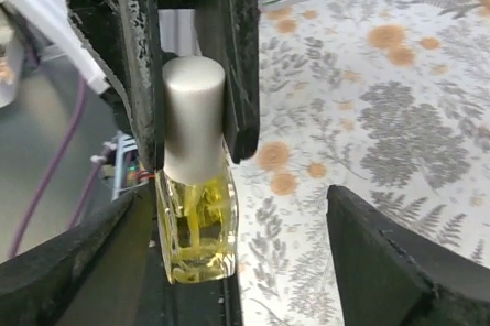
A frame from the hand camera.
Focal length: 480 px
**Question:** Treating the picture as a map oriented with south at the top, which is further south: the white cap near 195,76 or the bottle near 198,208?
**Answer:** the white cap

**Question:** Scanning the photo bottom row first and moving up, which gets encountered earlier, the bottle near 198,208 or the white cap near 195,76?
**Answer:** the bottle

